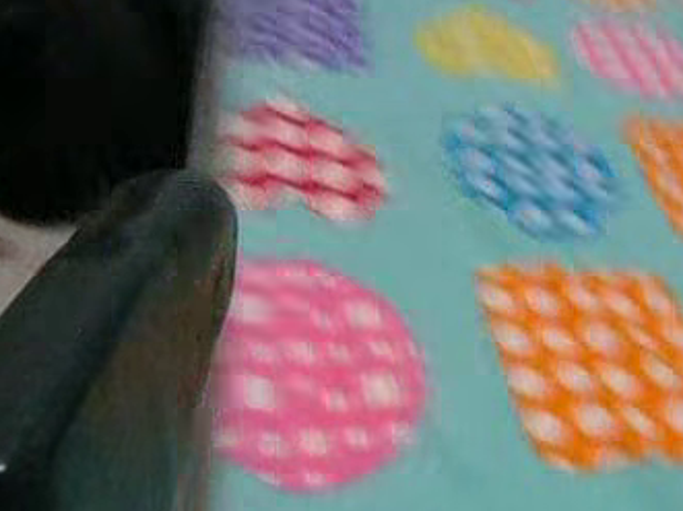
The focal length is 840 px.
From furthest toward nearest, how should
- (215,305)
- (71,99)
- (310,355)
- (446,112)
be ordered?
(71,99), (446,112), (310,355), (215,305)

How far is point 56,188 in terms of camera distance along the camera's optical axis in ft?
3.329

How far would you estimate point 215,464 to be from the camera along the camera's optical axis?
0.399 metres

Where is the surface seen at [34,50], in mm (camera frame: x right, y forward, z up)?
(-322, 918, 219)

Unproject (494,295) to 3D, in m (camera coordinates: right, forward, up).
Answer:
(0.092, 0.501, -0.024)

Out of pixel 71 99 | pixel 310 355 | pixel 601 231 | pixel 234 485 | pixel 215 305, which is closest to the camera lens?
pixel 215 305

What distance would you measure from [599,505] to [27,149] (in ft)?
2.581

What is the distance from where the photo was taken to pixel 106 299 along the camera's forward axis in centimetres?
7.4

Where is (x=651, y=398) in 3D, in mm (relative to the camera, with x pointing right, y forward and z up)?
(172, 459, -80)

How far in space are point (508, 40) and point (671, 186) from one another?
0.699 ft

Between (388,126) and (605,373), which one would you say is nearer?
(605,373)

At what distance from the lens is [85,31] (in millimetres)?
884

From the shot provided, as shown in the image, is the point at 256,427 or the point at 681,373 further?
the point at 681,373

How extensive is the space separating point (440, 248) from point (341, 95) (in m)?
0.168

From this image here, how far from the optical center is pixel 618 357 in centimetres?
47.7

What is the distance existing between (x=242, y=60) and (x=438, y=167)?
0.176 meters

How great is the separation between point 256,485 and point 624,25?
0.599 m

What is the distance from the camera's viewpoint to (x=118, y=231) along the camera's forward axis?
0.084 metres

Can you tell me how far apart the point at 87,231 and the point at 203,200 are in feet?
0.044

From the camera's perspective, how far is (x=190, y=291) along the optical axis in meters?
0.089

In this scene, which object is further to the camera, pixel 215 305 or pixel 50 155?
pixel 50 155

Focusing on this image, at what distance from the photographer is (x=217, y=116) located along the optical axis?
0.606m

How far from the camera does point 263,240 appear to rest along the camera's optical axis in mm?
504
